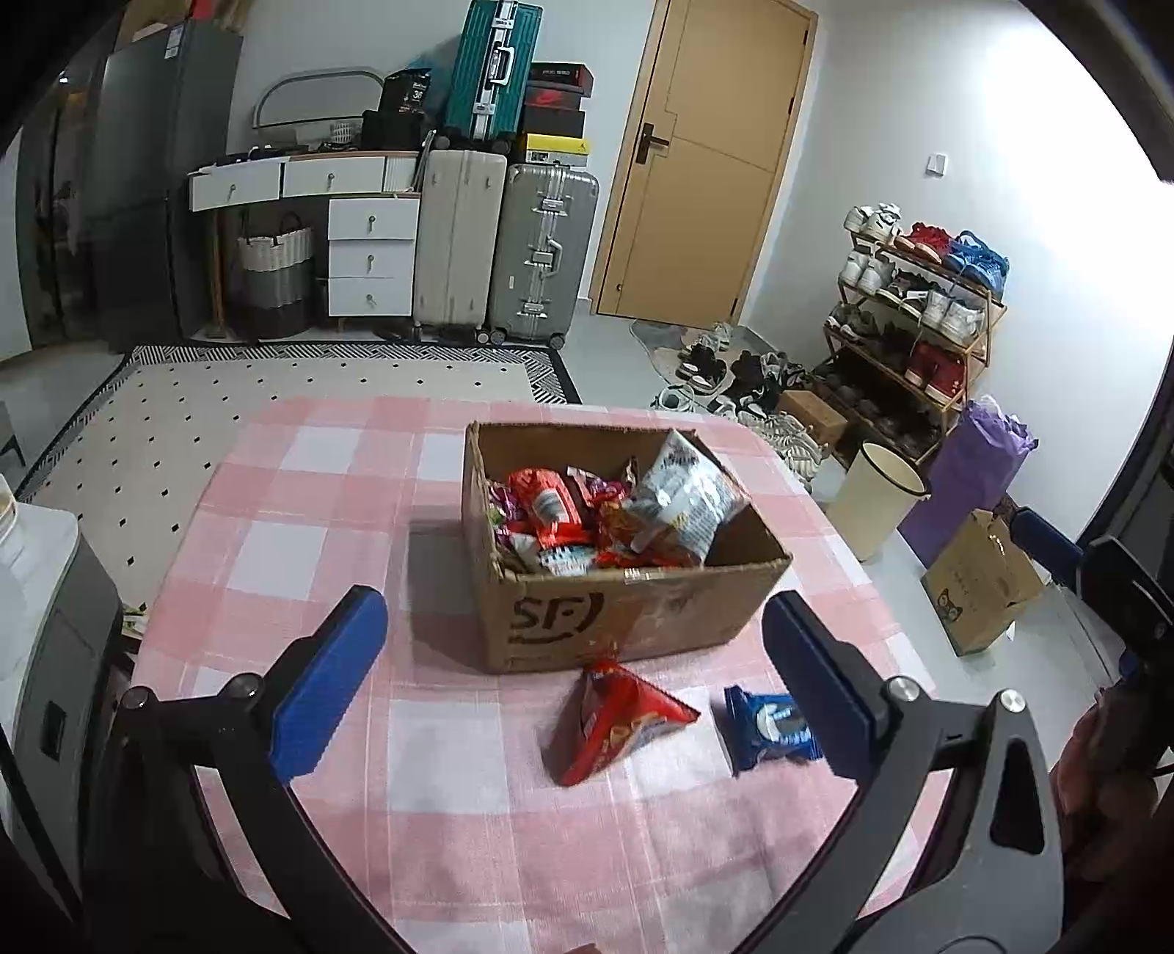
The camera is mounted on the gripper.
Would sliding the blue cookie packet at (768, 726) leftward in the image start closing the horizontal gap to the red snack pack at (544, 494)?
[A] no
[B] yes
B
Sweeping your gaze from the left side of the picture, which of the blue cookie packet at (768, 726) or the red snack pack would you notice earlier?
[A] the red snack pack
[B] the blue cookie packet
A
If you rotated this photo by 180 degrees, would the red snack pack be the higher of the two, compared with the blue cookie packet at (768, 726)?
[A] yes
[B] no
B
